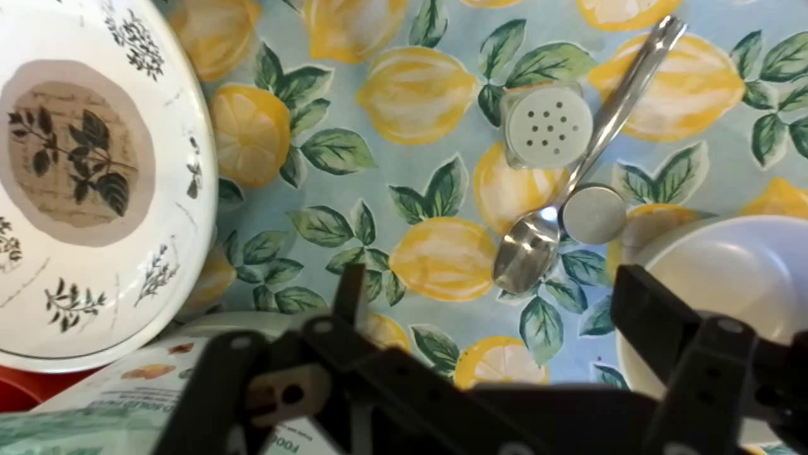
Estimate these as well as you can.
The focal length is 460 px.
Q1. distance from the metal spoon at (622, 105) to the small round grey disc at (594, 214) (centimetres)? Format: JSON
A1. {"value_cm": 7.4}

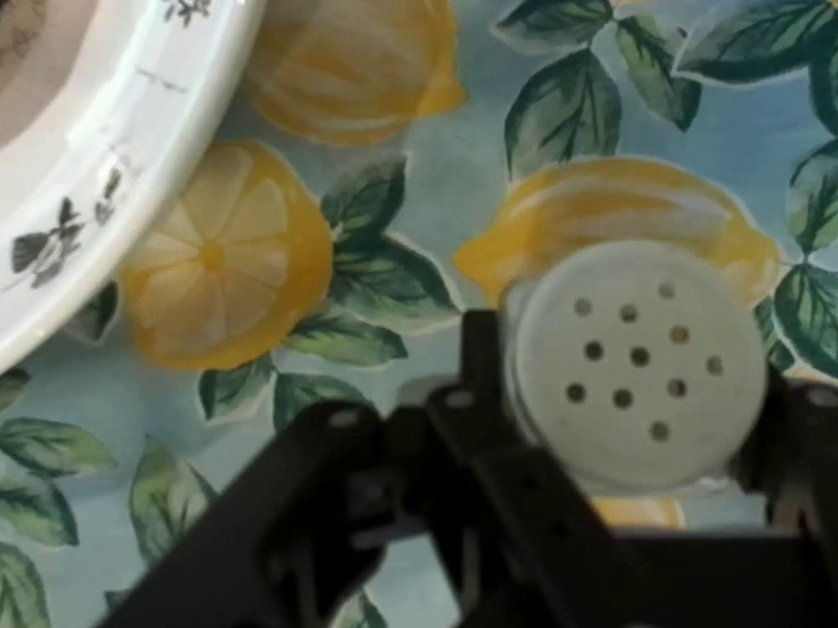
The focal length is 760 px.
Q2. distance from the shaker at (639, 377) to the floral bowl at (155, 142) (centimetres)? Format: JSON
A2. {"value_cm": 12.8}

